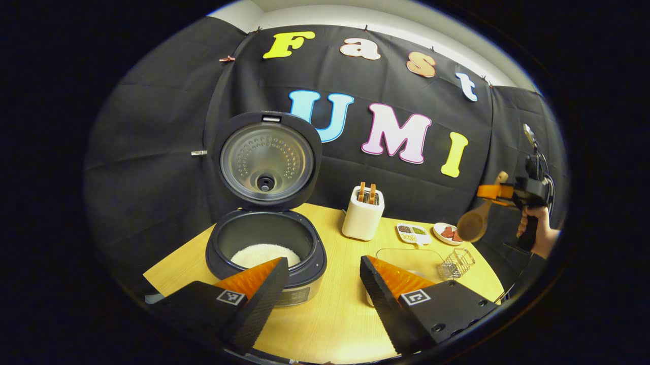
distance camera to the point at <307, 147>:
31.7 centimetres.
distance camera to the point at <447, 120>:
64.2 centimetres.
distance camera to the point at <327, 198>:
82.3 centimetres.
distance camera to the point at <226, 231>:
28.8 centimetres.
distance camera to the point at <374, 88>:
66.2 centimetres.
